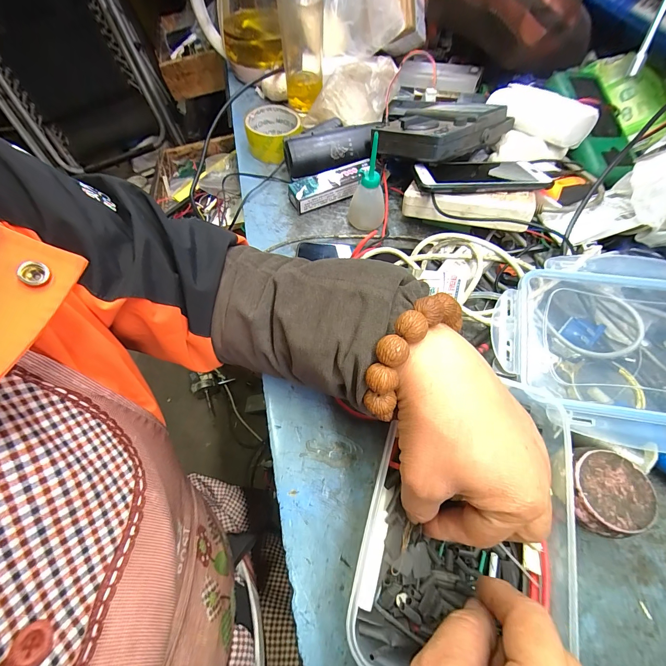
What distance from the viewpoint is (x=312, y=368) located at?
212 mm

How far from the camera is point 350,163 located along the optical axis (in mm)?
448

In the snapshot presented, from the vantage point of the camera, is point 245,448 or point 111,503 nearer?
point 111,503

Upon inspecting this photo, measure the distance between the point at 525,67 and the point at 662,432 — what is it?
0.541 metres

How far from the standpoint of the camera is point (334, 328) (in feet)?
0.651

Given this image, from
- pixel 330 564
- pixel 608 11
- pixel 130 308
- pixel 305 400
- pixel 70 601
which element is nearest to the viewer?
pixel 70 601

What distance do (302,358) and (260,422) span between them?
96.0 centimetres

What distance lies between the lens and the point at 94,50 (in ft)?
3.951

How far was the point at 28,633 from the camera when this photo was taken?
134 millimetres

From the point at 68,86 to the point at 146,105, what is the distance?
0.311m

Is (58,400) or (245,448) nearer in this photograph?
(58,400)

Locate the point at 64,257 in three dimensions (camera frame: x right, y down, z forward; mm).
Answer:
(-120, -34, 141)

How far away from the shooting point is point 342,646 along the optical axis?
227mm

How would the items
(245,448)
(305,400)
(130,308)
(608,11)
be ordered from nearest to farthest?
(130,308) < (305,400) < (608,11) < (245,448)

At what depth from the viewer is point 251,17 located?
0.534 meters

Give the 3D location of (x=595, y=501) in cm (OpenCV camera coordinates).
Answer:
(19.1, 12.3, 22.9)

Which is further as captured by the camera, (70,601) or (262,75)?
(262,75)

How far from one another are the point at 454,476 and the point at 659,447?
0.218 m

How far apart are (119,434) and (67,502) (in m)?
0.049

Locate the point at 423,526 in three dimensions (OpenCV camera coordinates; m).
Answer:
(0.064, 0.137, 0.222)

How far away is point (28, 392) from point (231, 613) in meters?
0.263

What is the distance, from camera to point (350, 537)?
0.258 meters

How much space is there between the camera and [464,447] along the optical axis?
16.7cm
